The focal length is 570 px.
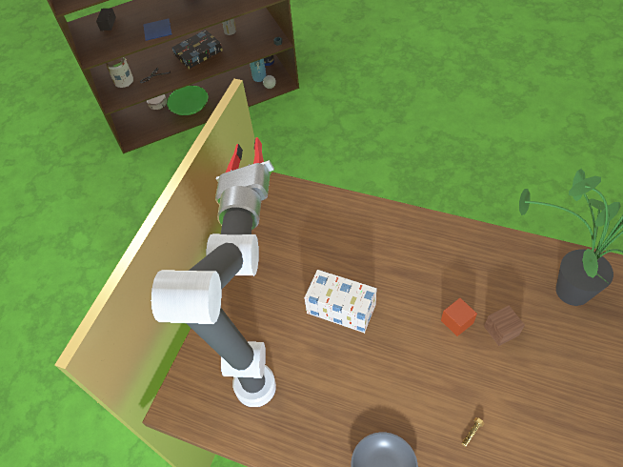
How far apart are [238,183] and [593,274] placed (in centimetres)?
61.3

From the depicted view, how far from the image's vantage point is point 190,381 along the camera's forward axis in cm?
114.1

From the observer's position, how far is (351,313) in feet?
3.694

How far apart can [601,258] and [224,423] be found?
2.622 ft

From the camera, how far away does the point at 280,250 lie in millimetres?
1308

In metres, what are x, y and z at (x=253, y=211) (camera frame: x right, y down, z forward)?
(-0.091, -0.035, 0.900)

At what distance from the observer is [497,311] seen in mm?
1133

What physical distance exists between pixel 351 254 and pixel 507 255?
13.22 inches

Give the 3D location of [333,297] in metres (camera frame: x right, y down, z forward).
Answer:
(0.045, 0.129, 1.148)

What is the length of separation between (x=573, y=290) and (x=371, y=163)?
1.272 meters

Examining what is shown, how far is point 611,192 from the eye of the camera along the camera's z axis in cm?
214.6

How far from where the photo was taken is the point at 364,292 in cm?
115.0

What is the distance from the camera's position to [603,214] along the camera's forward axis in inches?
40.84

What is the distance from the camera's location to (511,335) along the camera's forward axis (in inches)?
44.17

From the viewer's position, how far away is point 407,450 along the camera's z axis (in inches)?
40.15

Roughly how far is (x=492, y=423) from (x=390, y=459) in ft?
0.664

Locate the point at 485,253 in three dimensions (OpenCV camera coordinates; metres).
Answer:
(0.378, 0.043, 1.267)
